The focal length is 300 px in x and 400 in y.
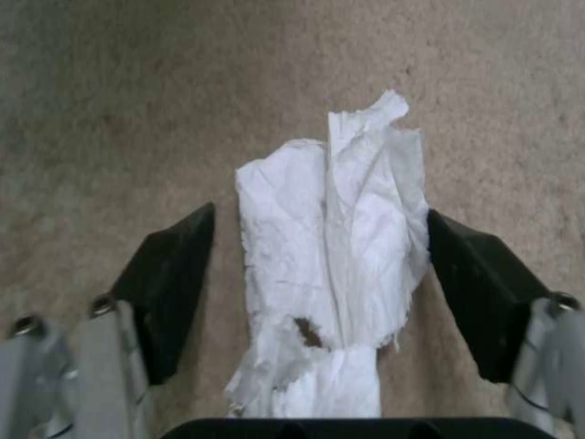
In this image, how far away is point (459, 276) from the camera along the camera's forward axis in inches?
4.10

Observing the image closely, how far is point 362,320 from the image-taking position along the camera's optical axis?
0.111m

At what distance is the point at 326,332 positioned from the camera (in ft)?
0.360

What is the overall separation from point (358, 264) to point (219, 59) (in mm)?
113

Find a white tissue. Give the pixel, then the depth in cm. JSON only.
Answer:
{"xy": [332, 245], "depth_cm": 12.0}

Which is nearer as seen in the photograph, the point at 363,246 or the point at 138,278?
the point at 138,278

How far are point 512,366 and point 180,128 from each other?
151mm

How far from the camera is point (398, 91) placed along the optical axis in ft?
0.557

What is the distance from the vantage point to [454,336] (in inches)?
5.14

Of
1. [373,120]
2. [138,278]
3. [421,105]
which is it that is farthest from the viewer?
[421,105]

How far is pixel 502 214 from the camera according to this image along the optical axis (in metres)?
0.152

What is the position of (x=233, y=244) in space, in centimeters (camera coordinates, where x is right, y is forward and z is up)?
(-2.6, 13.4, -0.8)

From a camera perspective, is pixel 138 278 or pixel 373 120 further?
pixel 373 120

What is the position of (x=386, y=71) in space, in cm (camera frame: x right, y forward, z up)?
(5.5, 17.3, 6.5)

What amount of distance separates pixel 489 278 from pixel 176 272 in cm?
9.6

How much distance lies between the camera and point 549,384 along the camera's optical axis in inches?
2.87

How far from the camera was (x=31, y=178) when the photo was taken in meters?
0.133

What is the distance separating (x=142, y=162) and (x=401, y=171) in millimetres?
121
